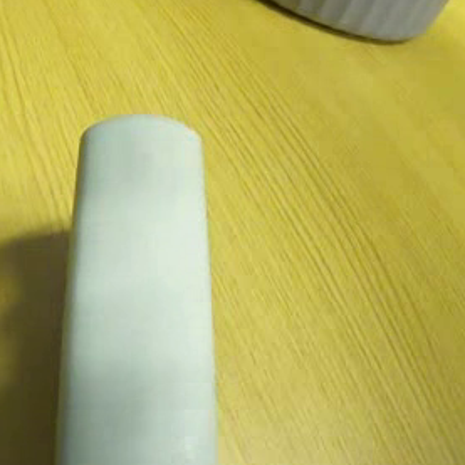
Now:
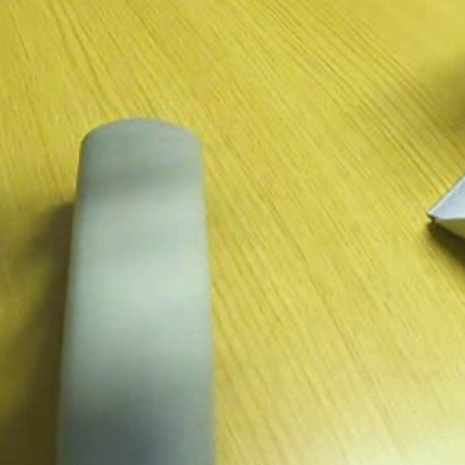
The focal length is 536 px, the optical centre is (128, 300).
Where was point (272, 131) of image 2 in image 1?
hidden
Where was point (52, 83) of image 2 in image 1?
out of view
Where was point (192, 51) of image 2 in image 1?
[118, 104]
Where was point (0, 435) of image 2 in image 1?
out of view
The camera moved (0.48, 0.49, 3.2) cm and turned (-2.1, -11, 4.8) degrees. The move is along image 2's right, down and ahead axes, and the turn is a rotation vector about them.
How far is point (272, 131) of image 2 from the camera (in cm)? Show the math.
In image 1: hidden, so can't triangulate
Estimated depth ≈ 20.4 cm
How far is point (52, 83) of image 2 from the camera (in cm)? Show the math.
In image 1: out of view, so can't triangulate
Estimated depth ≈ 22.4 cm
